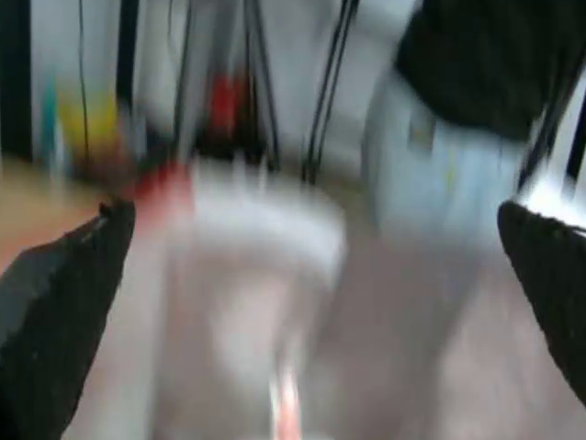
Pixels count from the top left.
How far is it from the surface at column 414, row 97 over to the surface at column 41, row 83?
788 mm.
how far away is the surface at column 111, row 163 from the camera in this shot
915 mm.
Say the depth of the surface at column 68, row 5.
959 mm.
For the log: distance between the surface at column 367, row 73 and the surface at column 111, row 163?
1923 mm.
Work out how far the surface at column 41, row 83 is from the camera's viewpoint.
940 mm.
